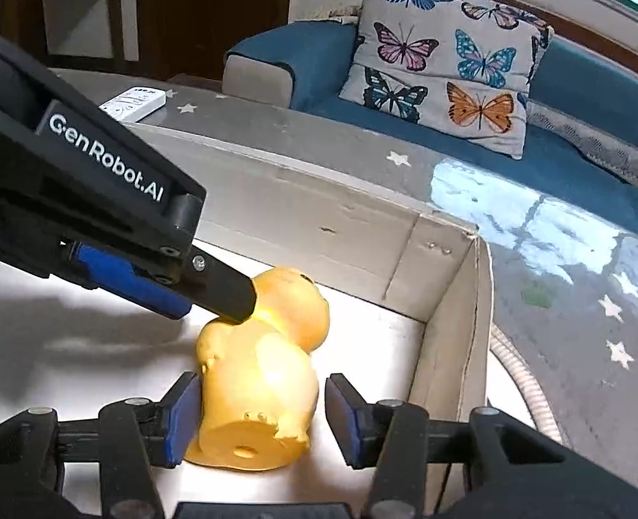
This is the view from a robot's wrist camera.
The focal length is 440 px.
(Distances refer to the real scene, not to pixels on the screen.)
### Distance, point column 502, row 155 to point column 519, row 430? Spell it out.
one thousand two hundred ninety-five millimetres

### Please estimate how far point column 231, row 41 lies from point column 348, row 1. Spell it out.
seven hundred forty-eight millimetres

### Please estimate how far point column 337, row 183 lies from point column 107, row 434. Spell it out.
one hundred sixty millimetres

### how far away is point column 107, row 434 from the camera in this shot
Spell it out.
seventy-four millimetres

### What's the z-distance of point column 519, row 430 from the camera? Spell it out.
eighty-three millimetres

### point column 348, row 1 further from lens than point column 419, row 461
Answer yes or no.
yes

